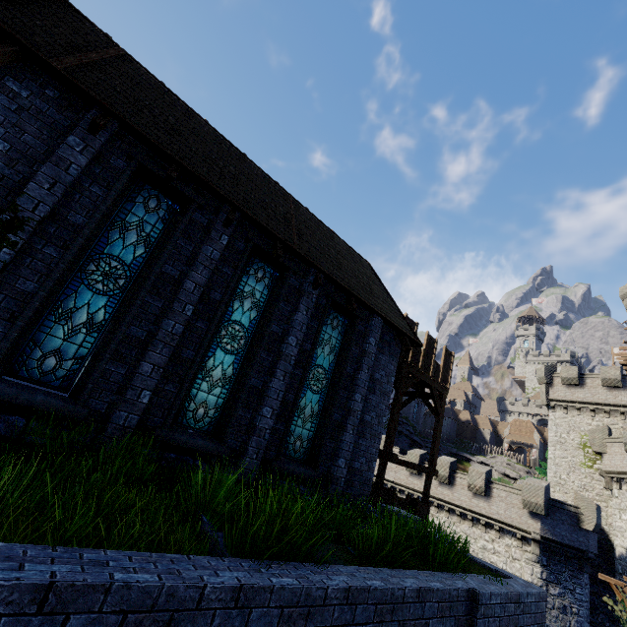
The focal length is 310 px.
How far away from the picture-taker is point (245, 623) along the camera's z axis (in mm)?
2851

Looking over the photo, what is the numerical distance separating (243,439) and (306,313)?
12.0 ft

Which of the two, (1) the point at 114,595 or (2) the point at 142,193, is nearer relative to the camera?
(1) the point at 114,595

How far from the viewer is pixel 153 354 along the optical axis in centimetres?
637

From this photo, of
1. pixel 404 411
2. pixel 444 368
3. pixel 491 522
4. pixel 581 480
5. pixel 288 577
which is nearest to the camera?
pixel 288 577

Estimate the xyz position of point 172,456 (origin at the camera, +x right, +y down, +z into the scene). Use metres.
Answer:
(-2.91, 2.94, 6.48)

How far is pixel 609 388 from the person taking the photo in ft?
94.0

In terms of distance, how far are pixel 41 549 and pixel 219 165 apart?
27.7 ft

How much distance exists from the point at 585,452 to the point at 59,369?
3822 cm

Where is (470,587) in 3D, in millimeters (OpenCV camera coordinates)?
(2641, 4596, 5287)

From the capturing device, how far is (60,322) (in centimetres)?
586

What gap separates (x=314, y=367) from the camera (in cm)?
953

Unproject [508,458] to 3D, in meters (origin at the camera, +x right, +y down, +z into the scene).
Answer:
(36.74, 27.31, 59.47)

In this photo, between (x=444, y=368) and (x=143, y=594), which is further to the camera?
(x=444, y=368)

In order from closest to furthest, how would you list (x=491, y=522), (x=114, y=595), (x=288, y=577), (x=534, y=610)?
(x=114, y=595), (x=288, y=577), (x=534, y=610), (x=491, y=522)

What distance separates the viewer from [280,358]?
27.3 ft

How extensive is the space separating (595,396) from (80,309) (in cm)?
3900

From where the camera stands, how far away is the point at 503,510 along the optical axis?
24.0 metres

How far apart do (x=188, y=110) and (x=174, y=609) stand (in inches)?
436

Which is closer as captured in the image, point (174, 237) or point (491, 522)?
point (174, 237)

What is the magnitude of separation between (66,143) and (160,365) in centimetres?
451

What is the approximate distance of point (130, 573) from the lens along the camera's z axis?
246 cm

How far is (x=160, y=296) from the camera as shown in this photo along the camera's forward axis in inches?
267
